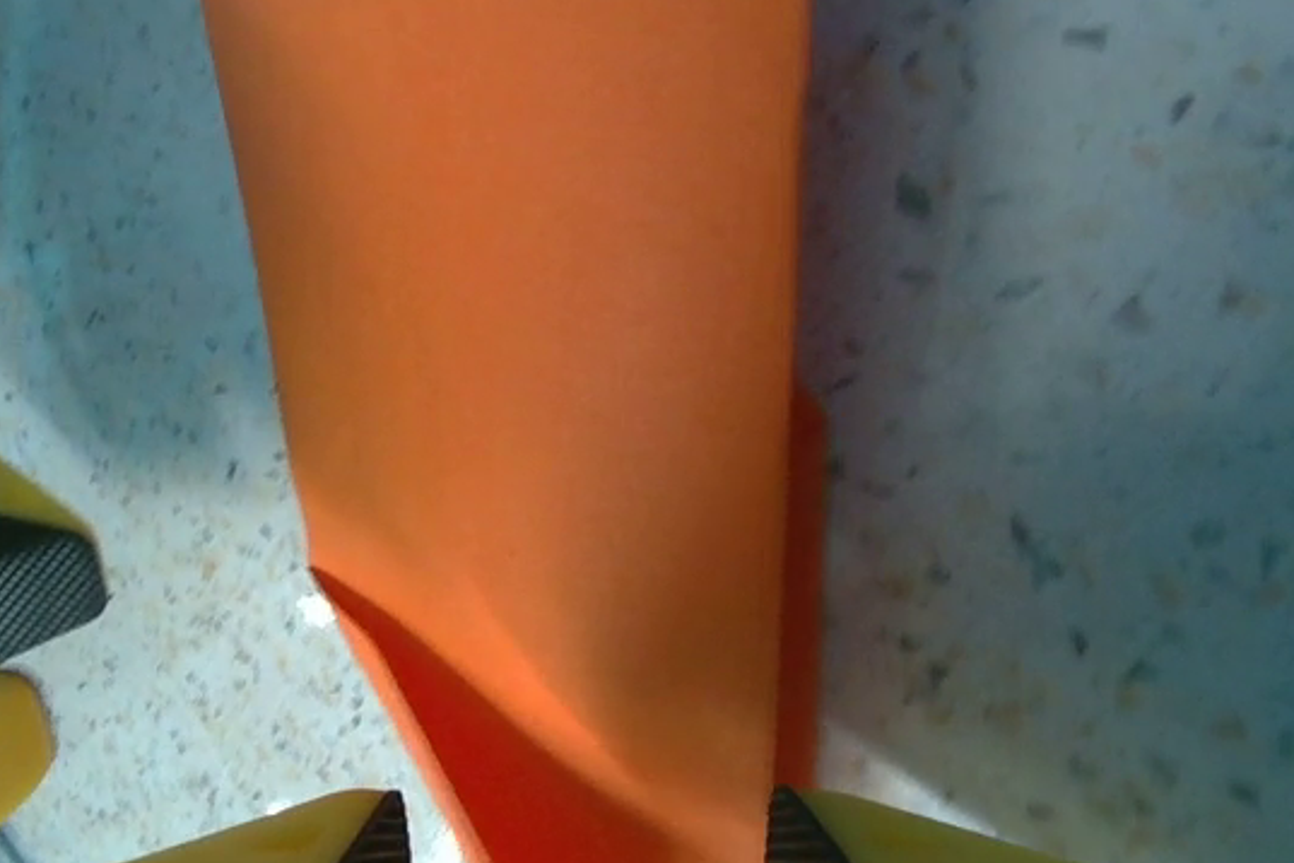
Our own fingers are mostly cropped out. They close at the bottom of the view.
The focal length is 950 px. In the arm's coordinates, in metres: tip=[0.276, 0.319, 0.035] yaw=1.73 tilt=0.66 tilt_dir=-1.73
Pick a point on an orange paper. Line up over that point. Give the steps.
Orange paper: pixel (514, 114)
Where the gripper would land: (698, 741)
Error right in the image ≈ -0.023 m
Error up in the image ≈ 0.071 m
Image right, in the arm's axes = (cos(yaw), sin(yaw)) = (cos(1.73), sin(1.73)) = (-0.159, 0.987)
Image up, in the arm's axes = (-sin(yaw), cos(yaw)) = (-0.987, -0.159)
Move = error right · image right + error up · image up = -0.023 · (-0.159, 0.987) + 0.071 · (-0.987, -0.159) = (-0.066, -0.034) m
New position = tip + move = (0.276, 0.319) + (-0.066, -0.034) = (0.210, 0.285) m
Length of the move = √((-0.066)² + (-0.034)²) = 0.074 m
Lined up already (within 0.02 m)? 0.074 ≥ 0.02, so no
